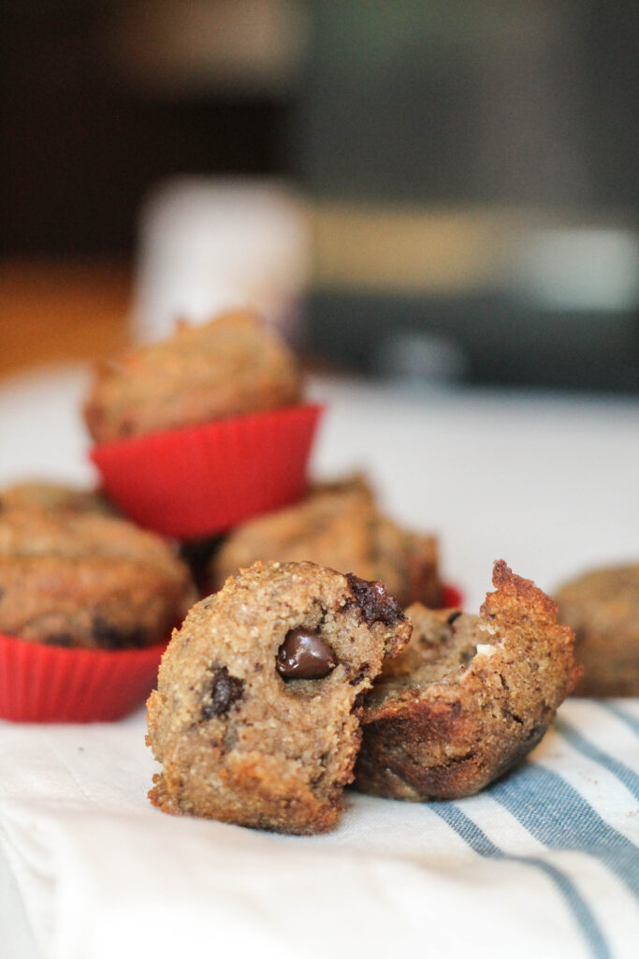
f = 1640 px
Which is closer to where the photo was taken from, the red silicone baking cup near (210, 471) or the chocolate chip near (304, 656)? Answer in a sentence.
Out of the red silicone baking cup near (210, 471) and the chocolate chip near (304, 656), closest to the camera is the chocolate chip.
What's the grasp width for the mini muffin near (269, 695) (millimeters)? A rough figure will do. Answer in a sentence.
The real-world width of the mini muffin near (269, 695) is close to 43 mm.
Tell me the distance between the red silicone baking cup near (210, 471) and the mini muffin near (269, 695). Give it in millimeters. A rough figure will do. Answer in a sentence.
The estimated distance from the mini muffin near (269, 695) to the red silicone baking cup near (210, 471) is 100 mm.
